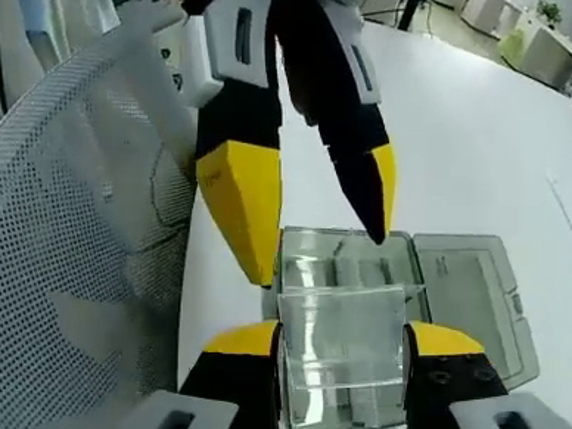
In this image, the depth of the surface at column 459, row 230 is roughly 33.1 cm.
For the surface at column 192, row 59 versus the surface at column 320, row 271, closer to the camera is the surface at column 192, row 59.
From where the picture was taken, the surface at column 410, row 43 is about 63.3 cm away.
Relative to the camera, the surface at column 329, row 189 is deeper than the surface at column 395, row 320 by 22.1 cm.
